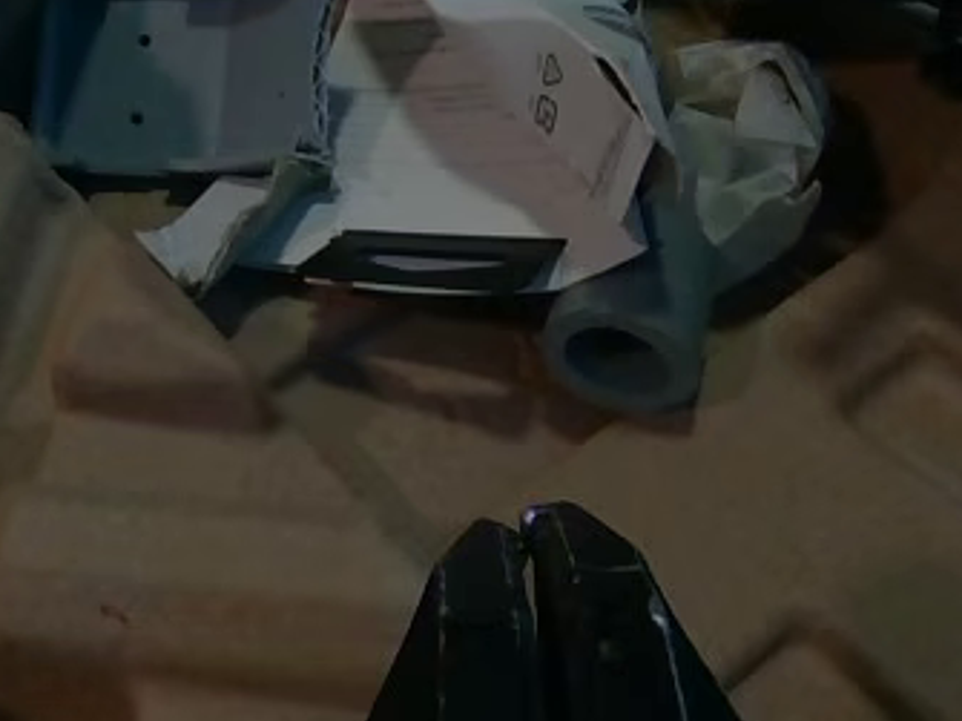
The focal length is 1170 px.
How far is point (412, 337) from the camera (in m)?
0.234
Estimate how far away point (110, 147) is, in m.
0.267
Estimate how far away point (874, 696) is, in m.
0.182
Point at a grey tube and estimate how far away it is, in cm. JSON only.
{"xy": [624, 334], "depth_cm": 22.1}
